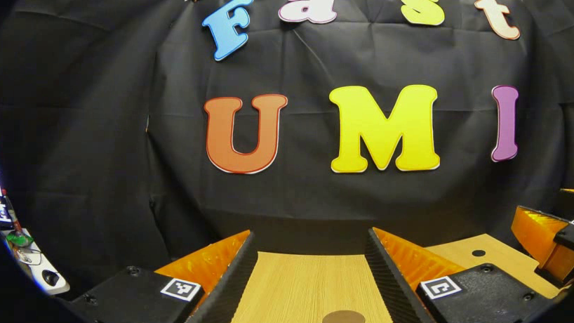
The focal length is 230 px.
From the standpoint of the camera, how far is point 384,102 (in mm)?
619

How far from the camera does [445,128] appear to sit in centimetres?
58.1

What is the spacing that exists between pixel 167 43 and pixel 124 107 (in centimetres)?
36.5

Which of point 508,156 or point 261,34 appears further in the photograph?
point 261,34

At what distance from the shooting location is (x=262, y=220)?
71.1 centimetres

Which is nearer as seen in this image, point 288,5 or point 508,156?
point 508,156

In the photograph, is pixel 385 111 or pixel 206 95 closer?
pixel 385 111

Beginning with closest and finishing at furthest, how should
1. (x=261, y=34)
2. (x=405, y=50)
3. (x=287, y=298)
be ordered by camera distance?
(x=287, y=298) < (x=405, y=50) < (x=261, y=34)

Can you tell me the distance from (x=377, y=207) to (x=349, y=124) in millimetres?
304

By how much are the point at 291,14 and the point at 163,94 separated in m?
0.59

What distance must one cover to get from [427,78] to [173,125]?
90.4 cm

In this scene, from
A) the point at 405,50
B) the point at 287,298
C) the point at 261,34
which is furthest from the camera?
the point at 261,34

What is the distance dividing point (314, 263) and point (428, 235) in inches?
15.73

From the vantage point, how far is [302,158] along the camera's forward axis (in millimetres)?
688

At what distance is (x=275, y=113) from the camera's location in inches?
27.74

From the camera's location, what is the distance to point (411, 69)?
0.59 m

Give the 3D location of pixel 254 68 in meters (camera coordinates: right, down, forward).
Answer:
(-0.125, -0.370, 0.730)

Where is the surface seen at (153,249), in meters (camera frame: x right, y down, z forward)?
(-0.552, 0.412, 0.731)

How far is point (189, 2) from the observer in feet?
2.53

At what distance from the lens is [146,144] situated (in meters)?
0.75

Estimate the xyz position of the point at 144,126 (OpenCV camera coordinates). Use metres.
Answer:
(-0.562, -0.137, 0.745)

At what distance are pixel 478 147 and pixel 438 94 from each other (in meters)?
0.25

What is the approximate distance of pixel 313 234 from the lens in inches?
27.03
